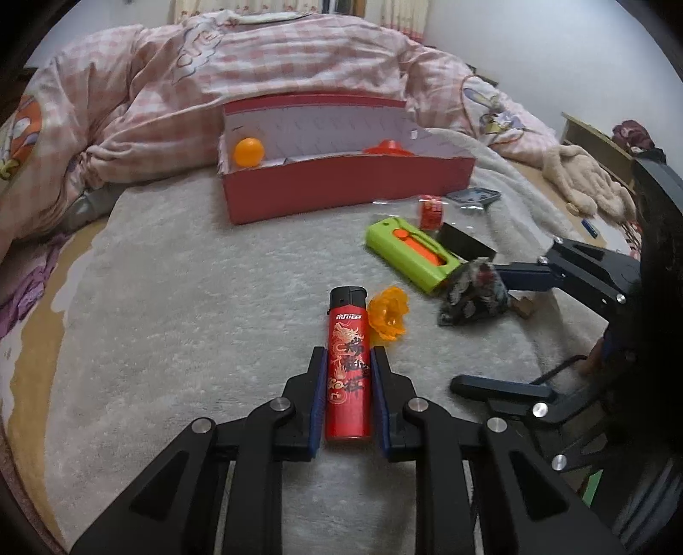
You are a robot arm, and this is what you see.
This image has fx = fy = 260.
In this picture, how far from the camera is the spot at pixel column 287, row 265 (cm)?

17.6 cm

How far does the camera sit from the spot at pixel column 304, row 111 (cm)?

29.2 cm

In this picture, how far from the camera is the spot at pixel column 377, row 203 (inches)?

9.6 in

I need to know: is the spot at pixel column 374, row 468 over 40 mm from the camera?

yes

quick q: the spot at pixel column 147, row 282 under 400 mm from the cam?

yes

